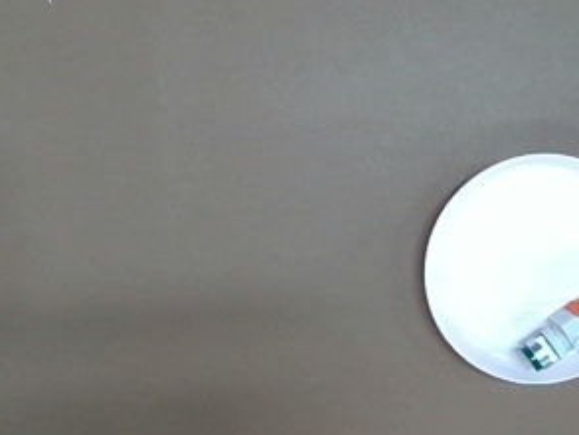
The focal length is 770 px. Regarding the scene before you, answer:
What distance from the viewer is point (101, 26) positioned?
2.051 feet

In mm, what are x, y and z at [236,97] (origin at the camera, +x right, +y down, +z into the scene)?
(-43, -94, 624)

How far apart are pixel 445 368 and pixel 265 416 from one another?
15.6 centimetres

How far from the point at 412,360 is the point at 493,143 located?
18.9 cm

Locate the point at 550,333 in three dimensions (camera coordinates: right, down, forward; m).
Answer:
(0.208, 0.093, 0.600)

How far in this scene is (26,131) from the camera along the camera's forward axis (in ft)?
2.071

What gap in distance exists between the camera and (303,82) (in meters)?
0.622

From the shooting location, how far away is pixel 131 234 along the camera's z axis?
63.2 centimetres

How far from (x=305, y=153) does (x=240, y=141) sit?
0.053 m

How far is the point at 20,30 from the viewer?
628mm

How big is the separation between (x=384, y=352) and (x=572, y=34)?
0.967 feet

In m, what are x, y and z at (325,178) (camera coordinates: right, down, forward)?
(0.029, -0.030, 0.625)

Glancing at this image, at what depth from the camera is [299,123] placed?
62.4 cm

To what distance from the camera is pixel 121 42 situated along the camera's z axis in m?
0.625

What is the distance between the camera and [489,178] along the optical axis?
24.12 inches

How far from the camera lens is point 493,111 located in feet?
2.028

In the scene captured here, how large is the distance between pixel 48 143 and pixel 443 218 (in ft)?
1.066

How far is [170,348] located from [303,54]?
0.264 meters
